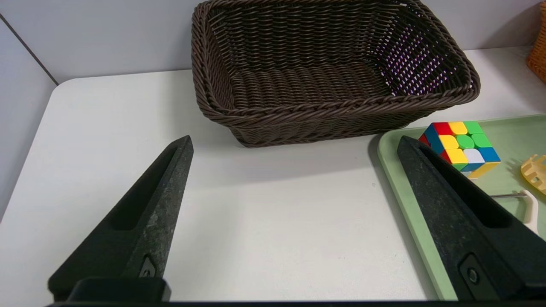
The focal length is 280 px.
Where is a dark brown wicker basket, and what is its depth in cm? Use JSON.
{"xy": [319, 69], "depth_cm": 42.2}
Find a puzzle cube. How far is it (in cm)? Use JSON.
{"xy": [455, 139], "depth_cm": 29.7}
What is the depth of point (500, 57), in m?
0.47
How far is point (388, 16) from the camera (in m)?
0.39
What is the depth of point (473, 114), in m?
0.39
